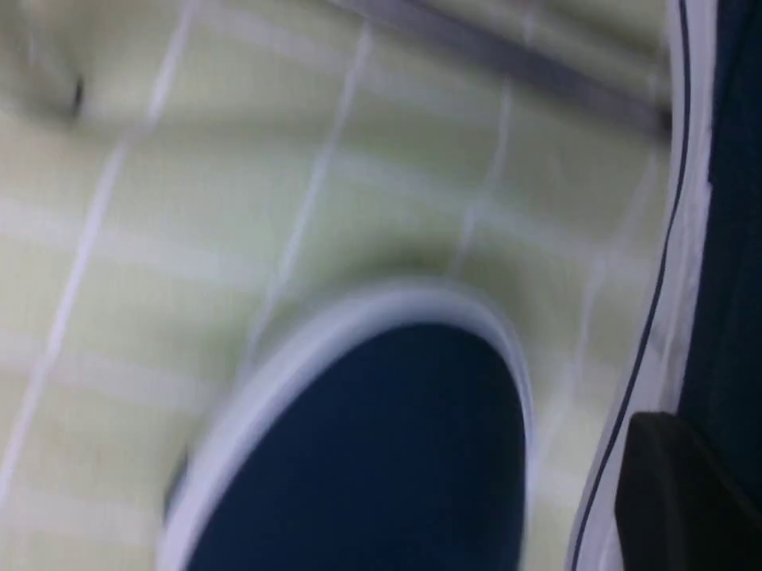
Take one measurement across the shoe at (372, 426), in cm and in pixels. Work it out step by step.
Real size ≈ 9.5 cm
Edge pixels: (209, 426), (529, 426)
Apparent size = 529 - 209 = 320 px
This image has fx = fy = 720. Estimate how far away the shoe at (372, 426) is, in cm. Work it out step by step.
Depth = focal length * real size / apparent size = 720 * 9.5 / 320 = 21.4 cm
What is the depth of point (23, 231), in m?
0.184
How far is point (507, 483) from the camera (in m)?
0.217
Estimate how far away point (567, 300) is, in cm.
23.1
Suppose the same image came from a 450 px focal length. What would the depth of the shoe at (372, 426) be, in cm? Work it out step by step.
Depth = focal length * real size / apparent size = 450 * 9.5 / 320 = 13.4 cm
